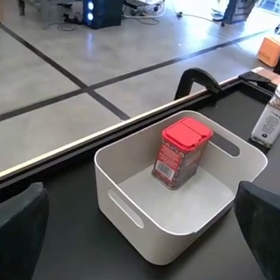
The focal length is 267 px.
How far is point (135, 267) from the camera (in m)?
0.29
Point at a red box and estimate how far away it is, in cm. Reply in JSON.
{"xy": [180, 153], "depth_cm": 33.6}
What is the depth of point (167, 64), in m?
2.95
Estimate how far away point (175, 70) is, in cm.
285.5
